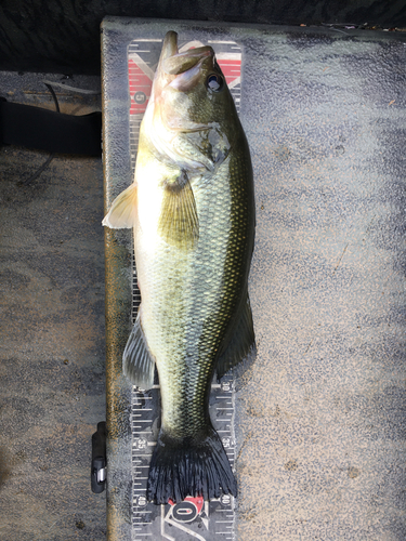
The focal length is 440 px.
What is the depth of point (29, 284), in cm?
48.8
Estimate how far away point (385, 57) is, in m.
0.420
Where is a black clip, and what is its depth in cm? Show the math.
Location: (99, 459)
Edges: (97, 493), (102, 421)
Apparent size = sqrt((102 - 97)^2 + (493 - 421)^2) = 72 px
Physical size: about 6.5 cm
Distance = focal length * physical size / apparent size = 440 * 6.5 / 72 = 39.7 cm
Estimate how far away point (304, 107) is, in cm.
41.7
